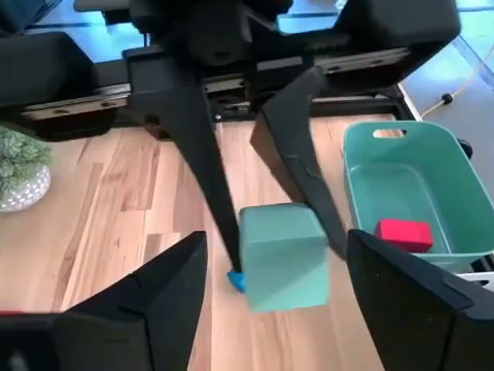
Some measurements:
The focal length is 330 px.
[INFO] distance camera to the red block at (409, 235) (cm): 39.5
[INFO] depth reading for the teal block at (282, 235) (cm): 11.3
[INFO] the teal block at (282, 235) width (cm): 2.9
